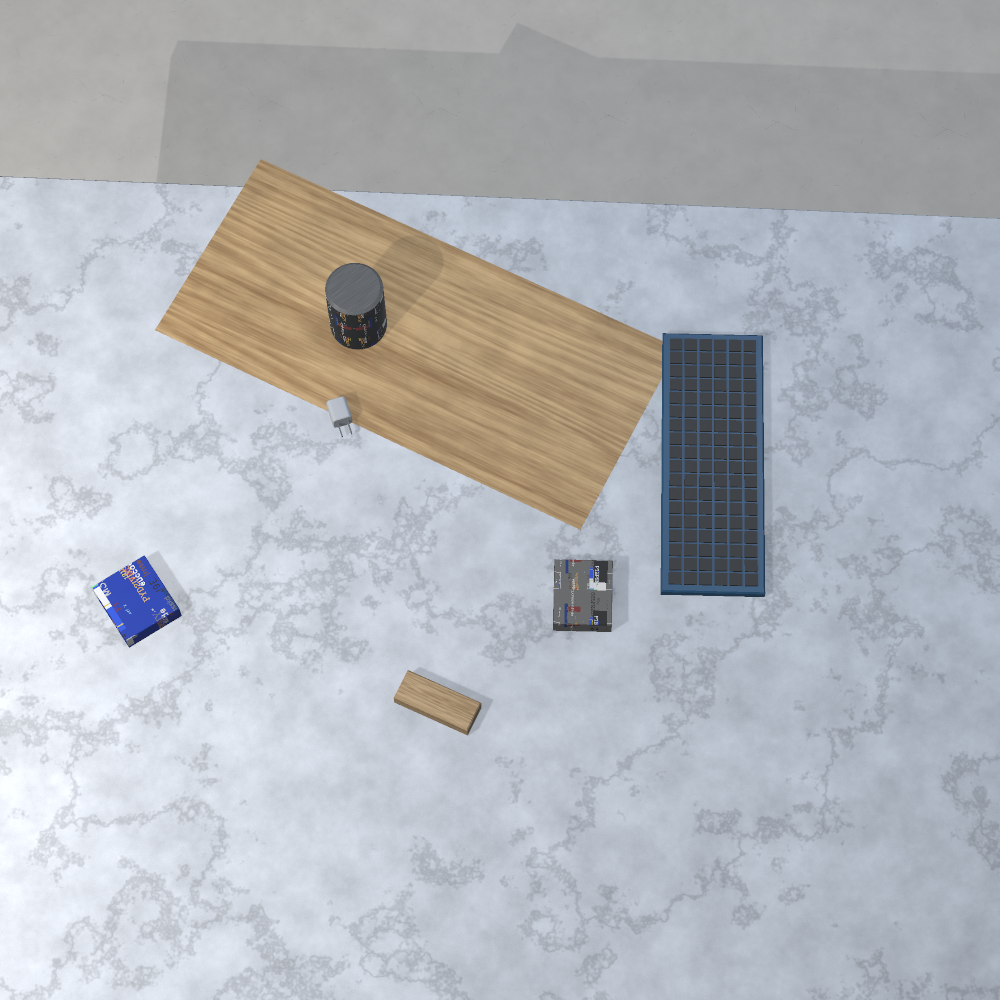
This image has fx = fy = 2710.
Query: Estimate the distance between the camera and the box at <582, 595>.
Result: It's 3.36 metres away.
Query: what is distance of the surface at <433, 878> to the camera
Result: 3.25 metres or so.
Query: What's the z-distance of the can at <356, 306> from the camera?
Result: It's roughly 3.42 metres from the lens.
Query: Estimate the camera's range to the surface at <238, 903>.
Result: Estimated at 3.24 metres.
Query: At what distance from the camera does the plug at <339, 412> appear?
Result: Looks like 3.46 metres.
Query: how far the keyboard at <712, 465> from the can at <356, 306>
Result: 0.49 metres
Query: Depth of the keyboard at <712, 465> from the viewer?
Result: It's roughly 3.44 metres from the lens.
